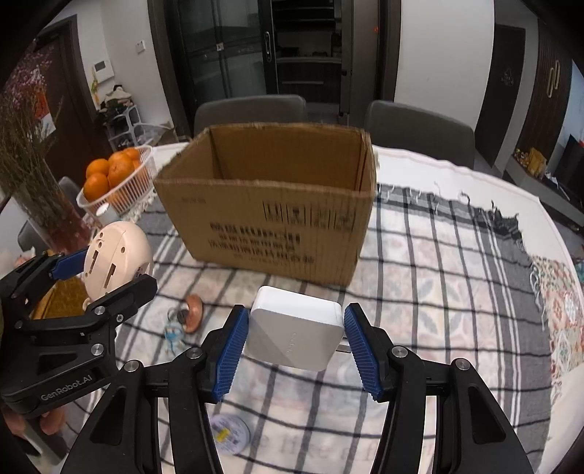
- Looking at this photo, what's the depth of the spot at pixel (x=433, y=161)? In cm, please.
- 48.3 centimetres
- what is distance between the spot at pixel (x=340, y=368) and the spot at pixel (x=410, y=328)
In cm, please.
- 10.1 centimetres
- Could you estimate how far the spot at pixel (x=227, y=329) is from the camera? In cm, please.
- 9.4 centimetres
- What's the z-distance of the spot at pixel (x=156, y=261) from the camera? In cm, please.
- 32.5 centimetres
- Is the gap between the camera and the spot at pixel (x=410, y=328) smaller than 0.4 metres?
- Yes
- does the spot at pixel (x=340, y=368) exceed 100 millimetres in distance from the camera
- Yes
